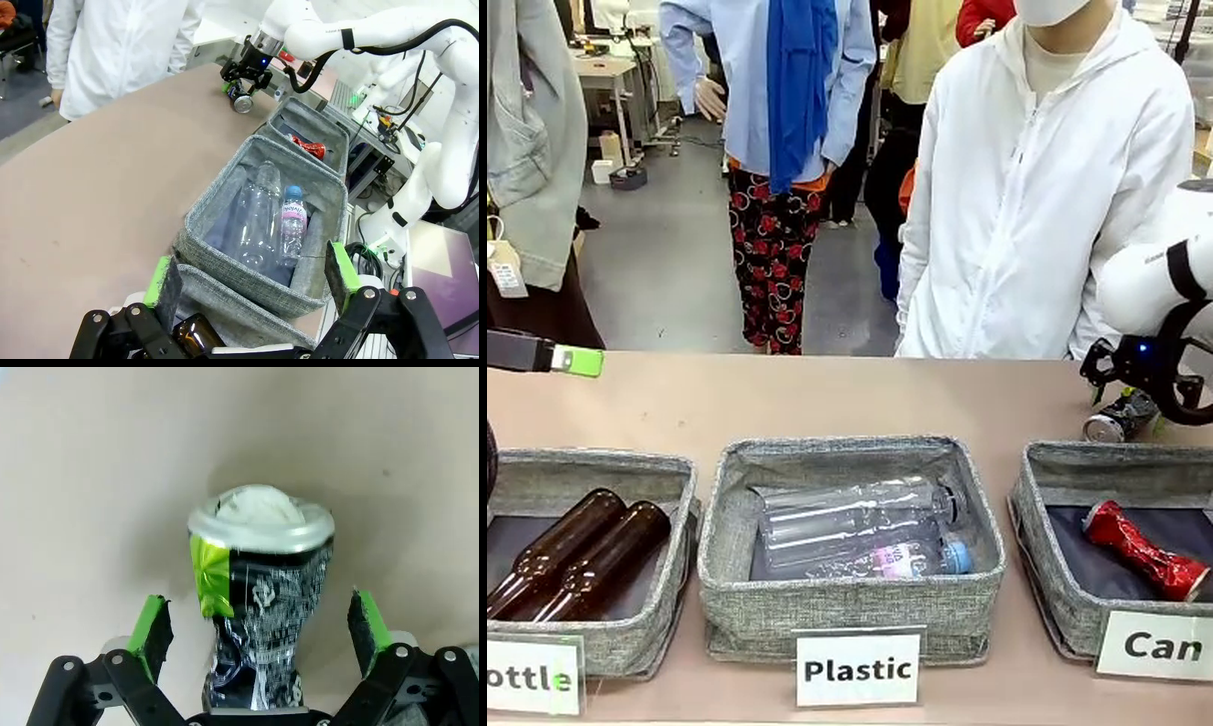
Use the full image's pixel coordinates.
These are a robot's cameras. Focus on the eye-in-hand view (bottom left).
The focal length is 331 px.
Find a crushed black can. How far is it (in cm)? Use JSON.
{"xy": [260, 580], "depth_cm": 10.8}
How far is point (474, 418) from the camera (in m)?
0.140
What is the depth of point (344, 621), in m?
0.175
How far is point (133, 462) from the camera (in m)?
0.152
